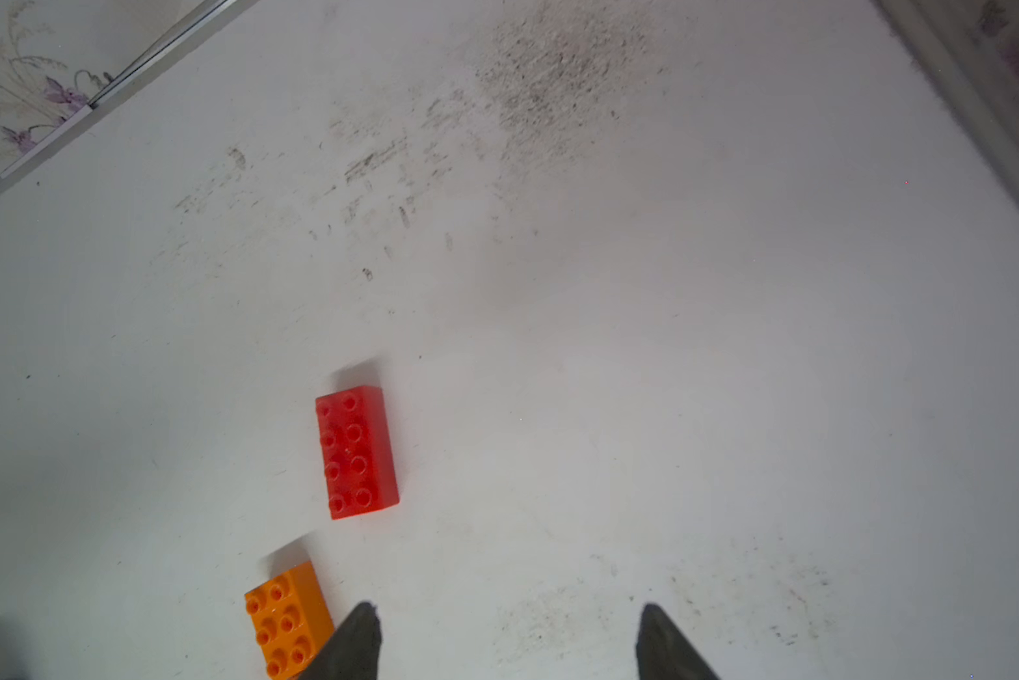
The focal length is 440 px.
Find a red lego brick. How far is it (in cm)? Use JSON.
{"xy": [359, 470], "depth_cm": 23.6}
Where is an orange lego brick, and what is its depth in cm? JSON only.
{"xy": [285, 605], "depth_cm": 24.0}
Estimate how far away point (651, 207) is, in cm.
23.8
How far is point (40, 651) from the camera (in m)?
0.295
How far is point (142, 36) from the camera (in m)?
0.345
